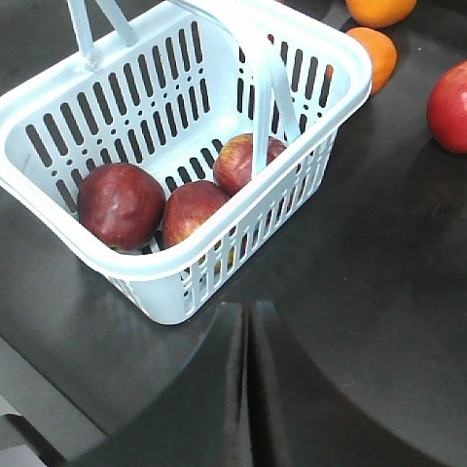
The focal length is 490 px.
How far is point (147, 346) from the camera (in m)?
0.398
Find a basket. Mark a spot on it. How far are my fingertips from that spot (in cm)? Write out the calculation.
Where the fingertips would meet: pixel (246, 342), depth ~ 12.0 cm
Basket: pixel (167, 266), depth ~ 28.2 cm
Ahead = object depth - fingertip depth = 28.2 - 12.0 = 16.2 cm
Right of the fingertips ~ -4.5 cm
Down from the fingertips ~ -0.4 cm
Total distance = sqrt(ahead**2 + right**2 + down**2) = sqrt(16.2**2 + (-4.5)**2 + (-0.4)**2) = 16.8 cm
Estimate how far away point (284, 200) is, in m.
0.394
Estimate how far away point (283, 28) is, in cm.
42.4
